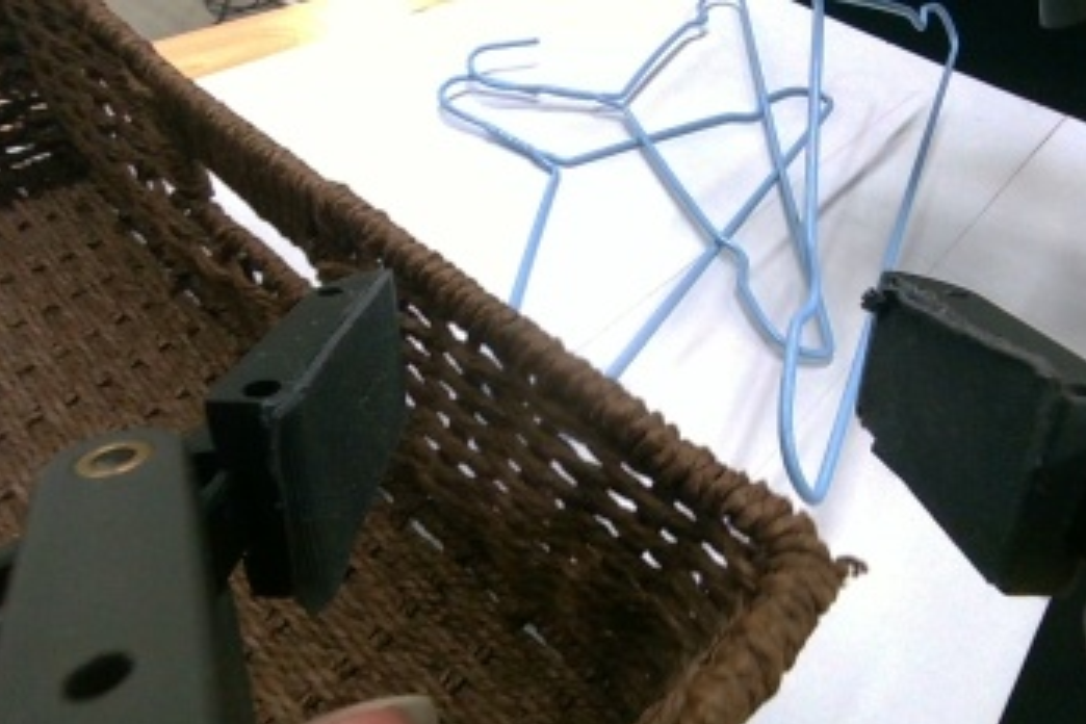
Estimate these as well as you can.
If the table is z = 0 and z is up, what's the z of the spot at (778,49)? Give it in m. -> roughly 0.000 m
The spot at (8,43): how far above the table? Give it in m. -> roughly 0.064 m
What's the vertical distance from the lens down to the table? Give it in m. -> roughly 0.225 m
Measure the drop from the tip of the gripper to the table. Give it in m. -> roughly 0.145 m
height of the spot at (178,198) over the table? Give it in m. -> roughly 0.062 m
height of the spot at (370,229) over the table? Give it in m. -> roughly 0.114 m
